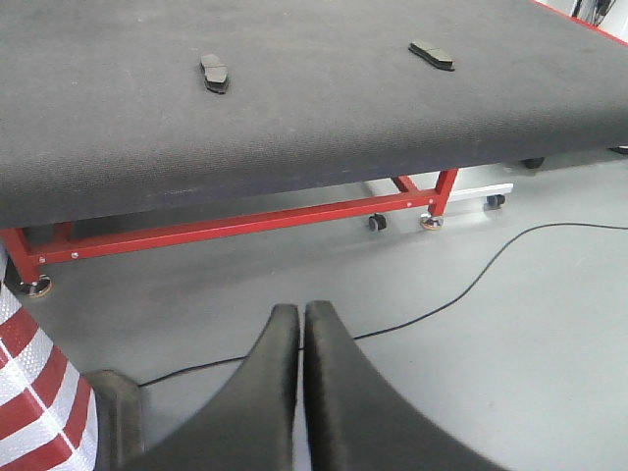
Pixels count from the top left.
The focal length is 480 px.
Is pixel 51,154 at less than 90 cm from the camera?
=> yes
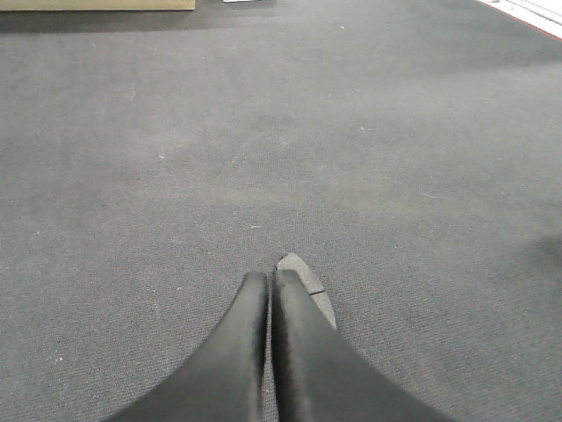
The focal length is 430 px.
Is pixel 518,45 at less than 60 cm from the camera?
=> no
